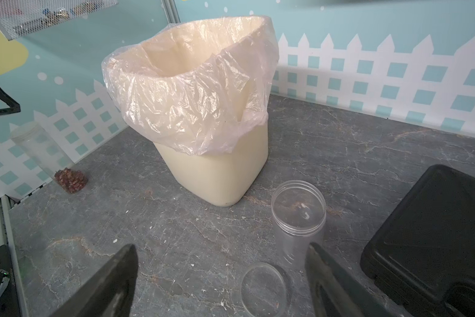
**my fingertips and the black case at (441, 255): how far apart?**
roughly 28.0 cm

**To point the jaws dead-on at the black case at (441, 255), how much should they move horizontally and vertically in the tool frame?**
right 23.9 cm and down 11.5 cm

